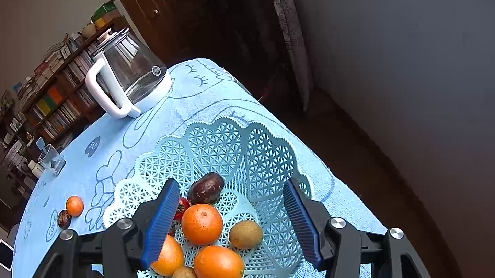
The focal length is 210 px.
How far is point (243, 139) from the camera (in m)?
0.21
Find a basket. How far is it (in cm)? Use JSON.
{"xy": [255, 161], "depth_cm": 20.8}
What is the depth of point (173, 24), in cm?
166.0
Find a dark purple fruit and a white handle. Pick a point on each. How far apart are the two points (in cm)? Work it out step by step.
Dark purple fruit: at (206, 189), depth ≈ 19.7 cm
White handle: at (118, 112), depth ≈ 40.1 cm
Difference across the image ≈ 23.2 cm
Depth difference = 40.1 - 19.7 = 20.4 cm
Total distance = √(difference across the image² + depth difference²) = √(23.2² + 20.4²) = 30.9 cm
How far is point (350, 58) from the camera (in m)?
0.69
